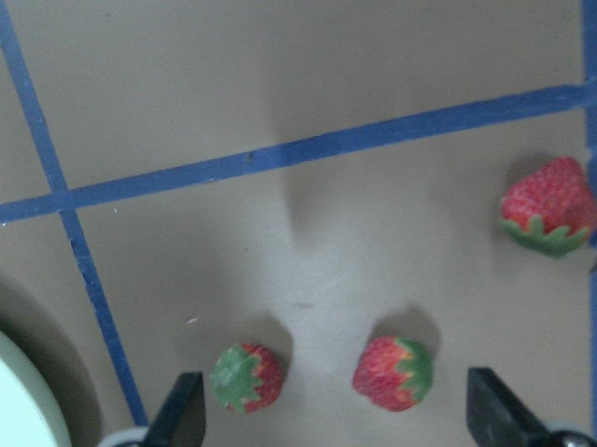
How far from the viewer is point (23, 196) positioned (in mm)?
220

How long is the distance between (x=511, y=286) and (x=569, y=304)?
0.082 feet

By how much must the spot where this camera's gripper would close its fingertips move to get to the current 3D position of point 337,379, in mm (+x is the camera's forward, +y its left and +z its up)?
(57, -7, -20)

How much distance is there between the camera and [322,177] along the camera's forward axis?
0.189m

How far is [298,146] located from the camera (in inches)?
7.35

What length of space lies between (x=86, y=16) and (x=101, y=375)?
0.186 metres

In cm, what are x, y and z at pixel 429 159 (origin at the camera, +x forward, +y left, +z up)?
(17.8, -5.3, 2.7)

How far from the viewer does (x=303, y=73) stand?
17.8cm

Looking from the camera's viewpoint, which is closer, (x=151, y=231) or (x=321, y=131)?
(x=321, y=131)

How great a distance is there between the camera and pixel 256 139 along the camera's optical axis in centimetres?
18.9

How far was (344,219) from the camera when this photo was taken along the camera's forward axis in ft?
0.630

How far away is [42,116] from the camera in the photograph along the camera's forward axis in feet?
0.672

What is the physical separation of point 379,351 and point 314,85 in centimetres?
11.6

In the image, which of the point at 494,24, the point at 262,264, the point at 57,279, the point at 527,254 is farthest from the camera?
the point at 57,279

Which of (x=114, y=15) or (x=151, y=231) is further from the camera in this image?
(x=151, y=231)

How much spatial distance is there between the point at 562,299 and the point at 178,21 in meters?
0.201

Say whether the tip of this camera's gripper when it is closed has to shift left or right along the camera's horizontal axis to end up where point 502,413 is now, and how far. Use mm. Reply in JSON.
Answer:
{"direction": "right", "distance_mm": 44}

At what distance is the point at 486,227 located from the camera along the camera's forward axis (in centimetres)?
18.2

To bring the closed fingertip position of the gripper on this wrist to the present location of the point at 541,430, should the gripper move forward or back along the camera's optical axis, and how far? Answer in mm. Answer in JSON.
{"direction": "back", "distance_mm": 50}

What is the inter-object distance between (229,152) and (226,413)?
0.142 metres

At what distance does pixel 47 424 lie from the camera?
0.228 metres

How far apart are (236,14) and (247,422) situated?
0.664 ft

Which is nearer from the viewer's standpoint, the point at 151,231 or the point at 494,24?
the point at 494,24

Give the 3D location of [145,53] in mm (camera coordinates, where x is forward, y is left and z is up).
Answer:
(187, 66, 74)

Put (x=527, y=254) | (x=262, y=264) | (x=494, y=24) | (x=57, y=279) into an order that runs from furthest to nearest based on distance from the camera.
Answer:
1. (x=57, y=279)
2. (x=262, y=264)
3. (x=527, y=254)
4. (x=494, y=24)

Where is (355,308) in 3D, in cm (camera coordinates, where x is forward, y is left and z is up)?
(20.4, -2.6, -4.0)

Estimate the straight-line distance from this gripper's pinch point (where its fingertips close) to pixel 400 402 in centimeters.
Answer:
4.2
